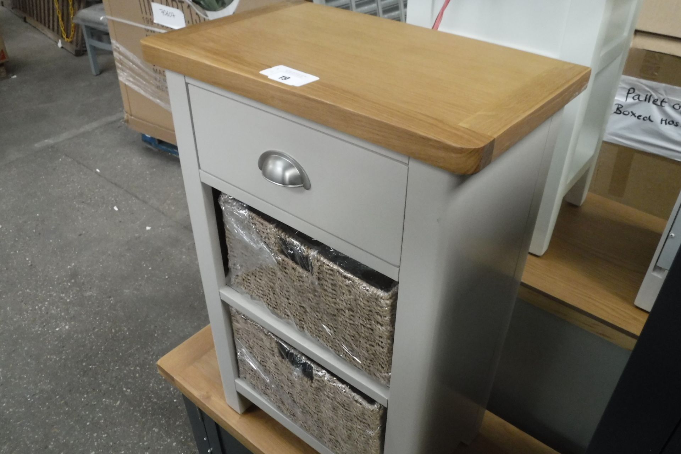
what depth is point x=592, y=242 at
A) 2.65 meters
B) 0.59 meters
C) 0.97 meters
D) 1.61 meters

D)

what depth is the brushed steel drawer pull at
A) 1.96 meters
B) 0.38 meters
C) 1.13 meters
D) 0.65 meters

C)

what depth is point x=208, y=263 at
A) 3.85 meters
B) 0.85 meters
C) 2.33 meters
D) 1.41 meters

D)

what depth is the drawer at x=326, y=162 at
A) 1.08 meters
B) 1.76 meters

A)

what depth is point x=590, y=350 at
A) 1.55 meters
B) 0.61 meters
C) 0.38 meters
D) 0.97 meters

A)

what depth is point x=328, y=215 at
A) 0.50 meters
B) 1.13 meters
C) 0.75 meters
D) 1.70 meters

B)

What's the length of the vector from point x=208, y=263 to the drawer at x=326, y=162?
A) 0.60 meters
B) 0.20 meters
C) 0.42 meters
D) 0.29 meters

C)

